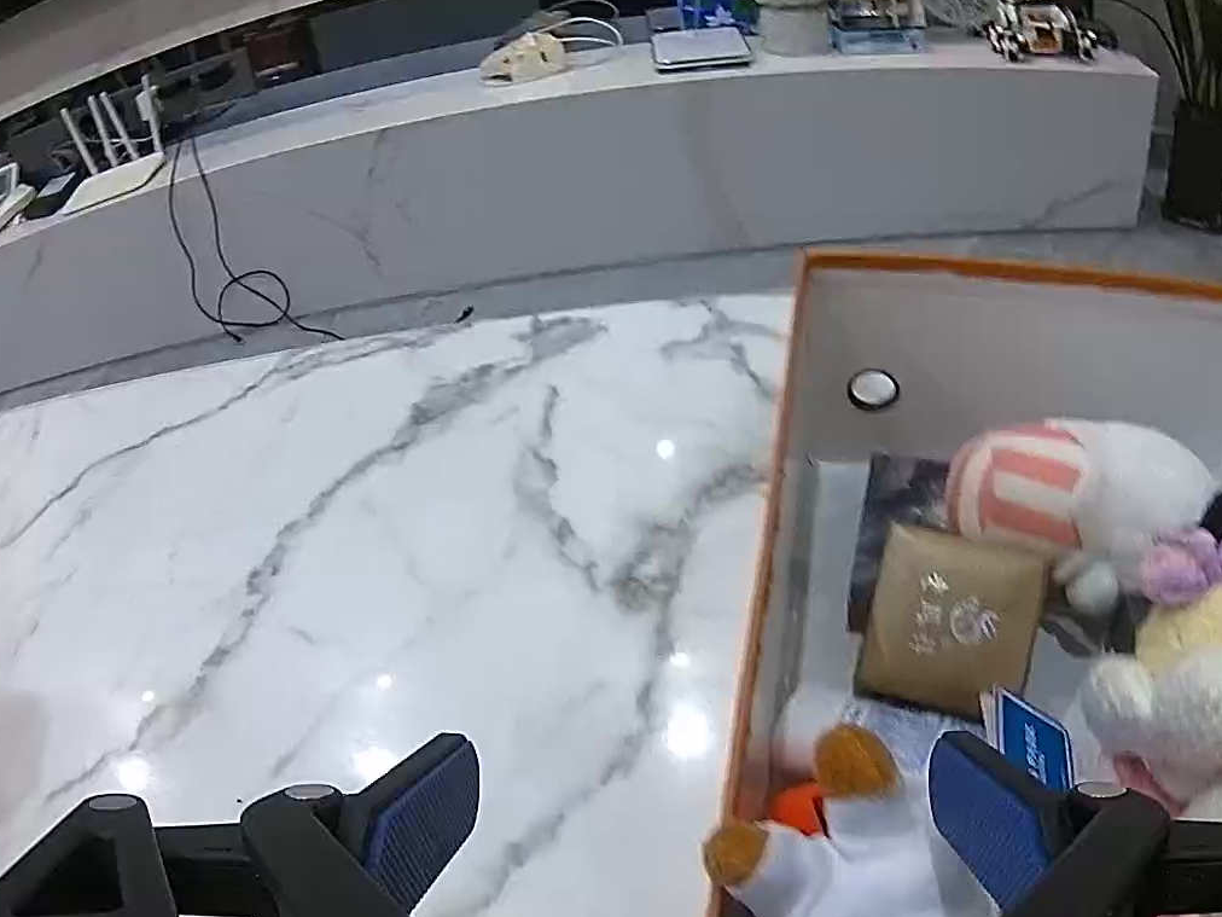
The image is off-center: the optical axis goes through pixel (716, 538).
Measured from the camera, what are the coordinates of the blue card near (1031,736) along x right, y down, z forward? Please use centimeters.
(10.0, 6.4, 26.1)
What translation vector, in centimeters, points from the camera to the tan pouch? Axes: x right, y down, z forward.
(8.3, 2.7, 29.0)
